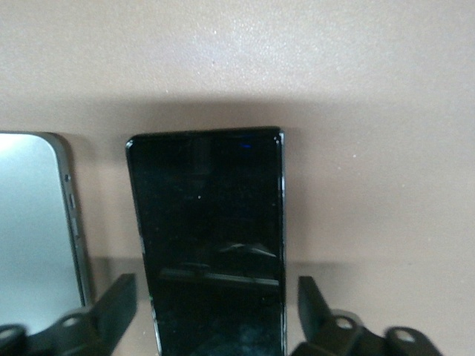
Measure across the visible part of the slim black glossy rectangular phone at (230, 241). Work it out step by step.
True size ≈ 6.8 cm
Edges: (142, 242), (284, 241)
Size in the image = √((284 - 142)² + (242 - 241)²) = 142 px
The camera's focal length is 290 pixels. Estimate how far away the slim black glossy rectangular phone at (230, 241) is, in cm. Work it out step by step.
Depth = focal length · true size / size in the image = 290 · 6.8 / 142 = 13.9 cm
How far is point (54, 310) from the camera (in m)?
0.155
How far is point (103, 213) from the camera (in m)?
0.147
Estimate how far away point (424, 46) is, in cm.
12.0
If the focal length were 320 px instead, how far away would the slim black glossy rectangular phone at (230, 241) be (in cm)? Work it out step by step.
Depth = focal length · true size / size in the image = 320 · 6.8 / 142 = 15.3 cm
